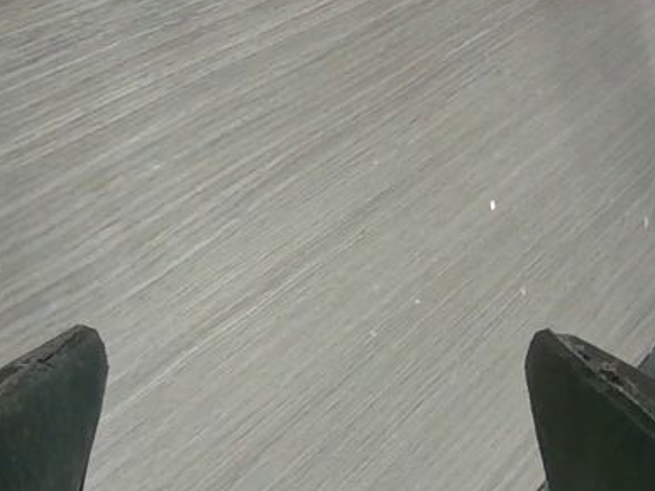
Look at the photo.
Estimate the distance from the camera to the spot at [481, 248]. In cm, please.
roughly 42 centimeters

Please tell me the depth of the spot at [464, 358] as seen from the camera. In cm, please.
roughly 42 centimeters

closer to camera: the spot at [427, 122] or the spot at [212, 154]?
the spot at [212, 154]

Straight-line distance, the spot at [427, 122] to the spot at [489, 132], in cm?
roughly 5 centimeters

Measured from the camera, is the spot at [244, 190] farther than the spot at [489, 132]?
no

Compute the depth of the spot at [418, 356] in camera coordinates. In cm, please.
roughly 39 centimeters

